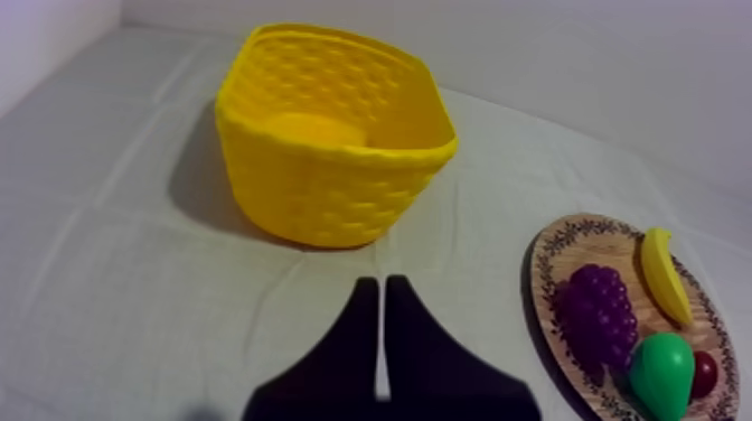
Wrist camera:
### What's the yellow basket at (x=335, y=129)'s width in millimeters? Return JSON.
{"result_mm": 185}

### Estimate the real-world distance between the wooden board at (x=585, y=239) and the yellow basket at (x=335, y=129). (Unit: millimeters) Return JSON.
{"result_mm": 330}

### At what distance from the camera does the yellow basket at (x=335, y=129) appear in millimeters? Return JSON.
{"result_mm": 505}

